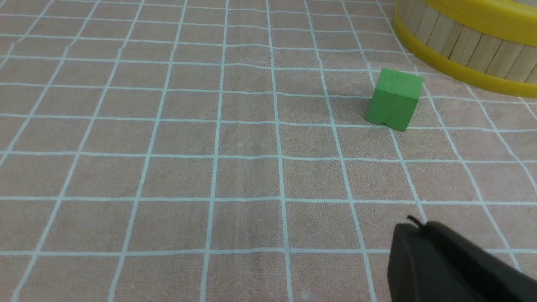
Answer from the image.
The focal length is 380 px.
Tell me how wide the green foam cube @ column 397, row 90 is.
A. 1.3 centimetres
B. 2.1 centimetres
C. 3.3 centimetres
C. 3.3 centimetres
